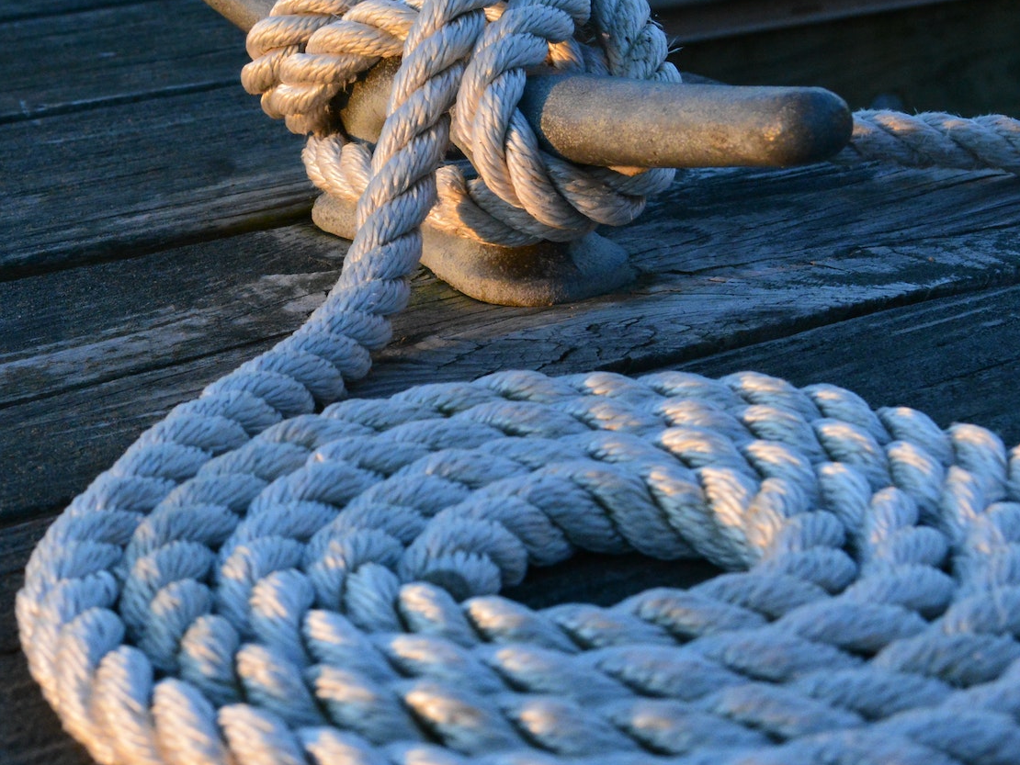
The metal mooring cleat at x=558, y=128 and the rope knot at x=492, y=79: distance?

31 millimeters

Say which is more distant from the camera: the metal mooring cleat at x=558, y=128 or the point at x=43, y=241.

The point at x=43, y=241

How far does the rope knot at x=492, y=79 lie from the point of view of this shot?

884 millimeters

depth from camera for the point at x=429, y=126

896 millimeters

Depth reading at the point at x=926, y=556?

741 millimeters

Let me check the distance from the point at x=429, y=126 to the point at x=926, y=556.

253 millimeters

